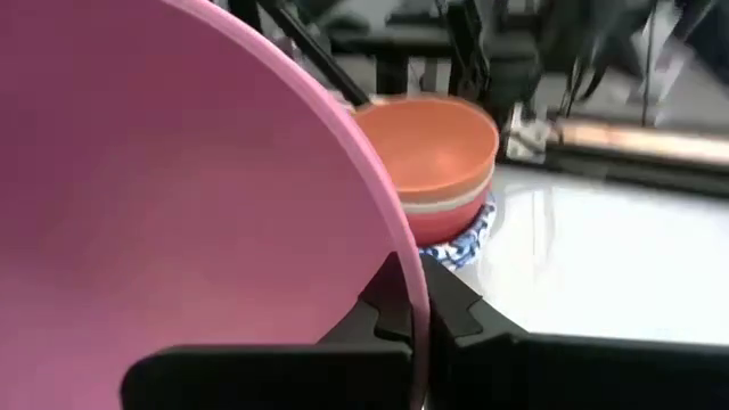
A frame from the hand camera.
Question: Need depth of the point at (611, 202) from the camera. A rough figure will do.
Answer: ~455 millimetres

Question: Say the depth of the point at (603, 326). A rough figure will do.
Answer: ~337 millimetres

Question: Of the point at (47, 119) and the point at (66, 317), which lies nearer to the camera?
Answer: the point at (47, 119)

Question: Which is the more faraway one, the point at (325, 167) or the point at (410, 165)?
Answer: the point at (410, 165)

